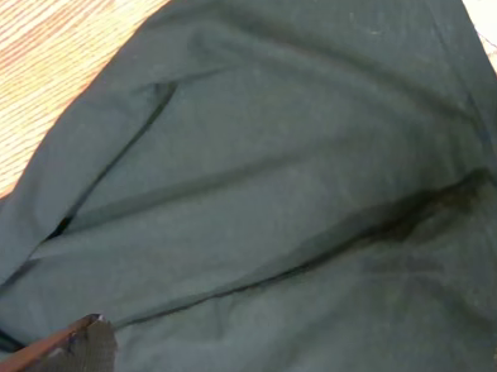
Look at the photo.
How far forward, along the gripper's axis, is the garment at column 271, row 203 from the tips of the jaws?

That'd be 7.0 inches.

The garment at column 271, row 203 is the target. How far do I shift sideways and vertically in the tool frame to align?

The alignment correction needed for the garment at column 271, row 203 in the gripper frame is 0.9 inches to the left and 2.1 inches down.

